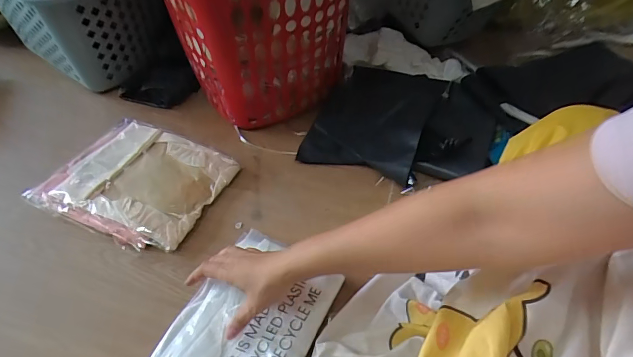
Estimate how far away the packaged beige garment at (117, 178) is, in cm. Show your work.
Edges: (22, 195), (238, 165)
True size: about 38.8 cm
Apparent size = sqrt((238 - 22)^2 + (195 - 165)^2) = 218 px
Focal length: about 400 px
Distance from the camera = focal length * true size / apparent size = 400 * 38.8 / 218 = 71.2 cm
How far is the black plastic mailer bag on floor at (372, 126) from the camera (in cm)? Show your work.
Edges: (299, 146), (411, 172)
True size: about 22.3 cm
Apparent size = sqrt((411 - 299)^2 + (172 - 146)^2) = 115 px
Distance from the camera = focal length * true size / apparent size = 400 * 22.3 / 115 = 77.6 cm
